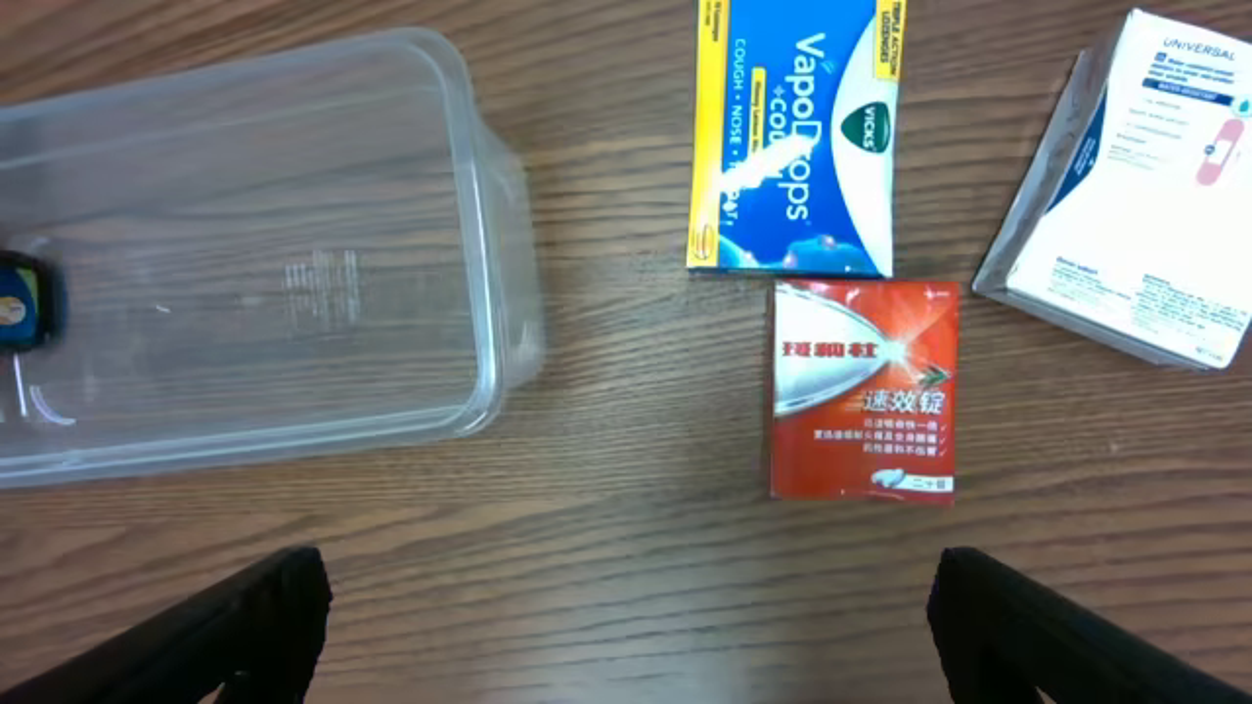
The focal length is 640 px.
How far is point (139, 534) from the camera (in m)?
0.336
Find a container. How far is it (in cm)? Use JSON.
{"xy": [267, 204], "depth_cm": 31.9}
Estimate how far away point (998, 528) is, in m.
0.272
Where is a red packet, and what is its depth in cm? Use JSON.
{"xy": [863, 437], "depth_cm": 24.9}
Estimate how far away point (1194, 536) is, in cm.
26.0
